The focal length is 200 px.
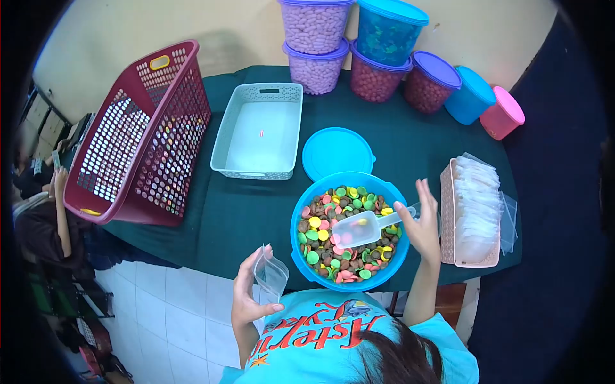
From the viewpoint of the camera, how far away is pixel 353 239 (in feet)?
1.142

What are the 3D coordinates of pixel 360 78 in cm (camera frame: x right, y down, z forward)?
(15.9, -35.5, 56.9)

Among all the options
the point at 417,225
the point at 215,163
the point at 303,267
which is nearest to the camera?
the point at 417,225

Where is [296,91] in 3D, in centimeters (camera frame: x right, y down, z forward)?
(-5.1, -30.8, 58.8)

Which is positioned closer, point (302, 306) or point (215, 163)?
point (302, 306)

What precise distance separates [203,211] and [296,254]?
0.346 metres

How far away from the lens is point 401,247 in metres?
0.318

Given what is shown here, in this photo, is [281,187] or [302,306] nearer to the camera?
[302,306]

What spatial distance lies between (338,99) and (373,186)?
41.9 centimetres

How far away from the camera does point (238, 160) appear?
54.7cm

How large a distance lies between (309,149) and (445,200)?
435 millimetres

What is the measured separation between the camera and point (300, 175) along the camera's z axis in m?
0.550

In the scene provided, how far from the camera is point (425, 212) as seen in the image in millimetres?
277

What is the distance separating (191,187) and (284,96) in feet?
1.395

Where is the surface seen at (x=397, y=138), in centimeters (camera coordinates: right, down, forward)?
(28.2, -15.7, 59.5)

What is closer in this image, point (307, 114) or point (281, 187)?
point (281, 187)

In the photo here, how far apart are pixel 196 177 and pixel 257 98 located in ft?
1.093

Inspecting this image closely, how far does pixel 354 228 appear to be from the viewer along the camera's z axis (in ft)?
1.164

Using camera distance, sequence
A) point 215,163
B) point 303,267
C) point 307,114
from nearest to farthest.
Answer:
1. point 303,267
2. point 215,163
3. point 307,114

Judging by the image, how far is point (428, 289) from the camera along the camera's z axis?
0.257m

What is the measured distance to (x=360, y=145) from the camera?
56.4 centimetres

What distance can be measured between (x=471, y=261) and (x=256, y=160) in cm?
74.2

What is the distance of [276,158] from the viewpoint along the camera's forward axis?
548mm
